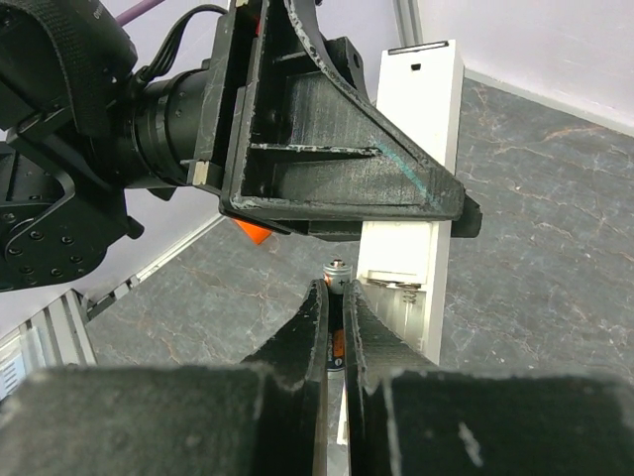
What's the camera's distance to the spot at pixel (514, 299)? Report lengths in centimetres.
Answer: Looks like 44.2 centimetres.
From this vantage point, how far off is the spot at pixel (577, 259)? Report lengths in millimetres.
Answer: It's 444 millimetres away.
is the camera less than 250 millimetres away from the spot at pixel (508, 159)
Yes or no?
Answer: no
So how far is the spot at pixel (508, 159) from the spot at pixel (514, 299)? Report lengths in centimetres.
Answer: 21.5 centimetres
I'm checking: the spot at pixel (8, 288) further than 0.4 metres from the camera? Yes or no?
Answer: no
